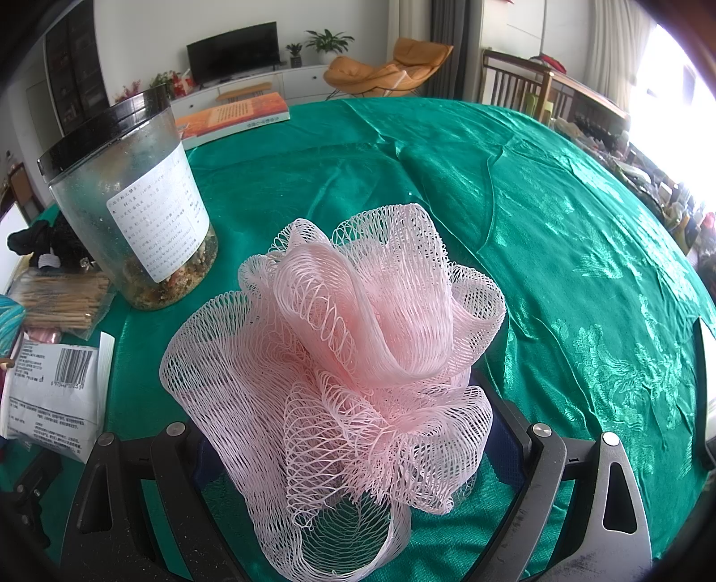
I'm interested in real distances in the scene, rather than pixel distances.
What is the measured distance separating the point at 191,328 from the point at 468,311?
0.101 meters

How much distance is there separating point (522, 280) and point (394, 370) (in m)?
0.123

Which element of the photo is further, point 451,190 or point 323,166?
point 323,166

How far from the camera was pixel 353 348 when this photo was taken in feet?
0.247

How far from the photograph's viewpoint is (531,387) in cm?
11.0

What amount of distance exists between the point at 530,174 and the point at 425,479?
31.7 centimetres

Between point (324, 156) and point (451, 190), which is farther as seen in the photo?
point (324, 156)

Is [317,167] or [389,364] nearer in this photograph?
[389,364]

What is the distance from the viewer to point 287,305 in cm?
7.6

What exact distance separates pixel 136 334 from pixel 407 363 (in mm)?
160

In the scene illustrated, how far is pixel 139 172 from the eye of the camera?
3.52 inches

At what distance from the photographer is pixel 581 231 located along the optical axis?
0.188 meters

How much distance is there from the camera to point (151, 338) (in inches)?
5.13

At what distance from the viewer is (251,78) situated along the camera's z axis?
1764 mm

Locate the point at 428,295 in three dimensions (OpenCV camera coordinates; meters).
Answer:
(0.022, 0.000, 0.079)

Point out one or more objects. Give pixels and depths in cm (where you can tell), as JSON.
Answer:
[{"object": "printed packet", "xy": [54, 394]}, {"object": "pink mesh bath sponge", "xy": [349, 349]}, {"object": "green cloth", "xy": [560, 233], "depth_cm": 18.2}, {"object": "tall clear jar", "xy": [134, 211]}]

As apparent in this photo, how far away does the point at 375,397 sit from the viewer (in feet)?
0.253

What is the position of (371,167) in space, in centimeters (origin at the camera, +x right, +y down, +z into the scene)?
(1.5, -11.7, 23.1)
